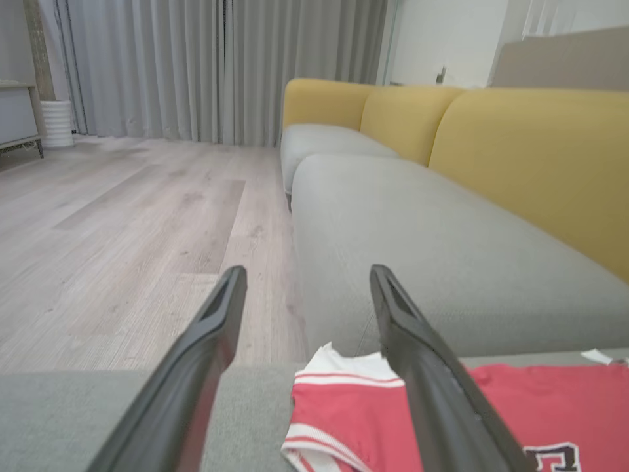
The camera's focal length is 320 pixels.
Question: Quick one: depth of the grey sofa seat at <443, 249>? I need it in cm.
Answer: 57.0

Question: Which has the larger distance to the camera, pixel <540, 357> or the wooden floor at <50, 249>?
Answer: wooden floor at <50, 249>

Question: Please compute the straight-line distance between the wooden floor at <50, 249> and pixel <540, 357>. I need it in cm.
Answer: 143.3

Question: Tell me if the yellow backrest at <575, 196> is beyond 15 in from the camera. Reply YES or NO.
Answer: YES

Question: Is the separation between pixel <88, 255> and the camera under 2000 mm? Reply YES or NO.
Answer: YES

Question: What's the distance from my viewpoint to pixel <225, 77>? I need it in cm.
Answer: 312.6

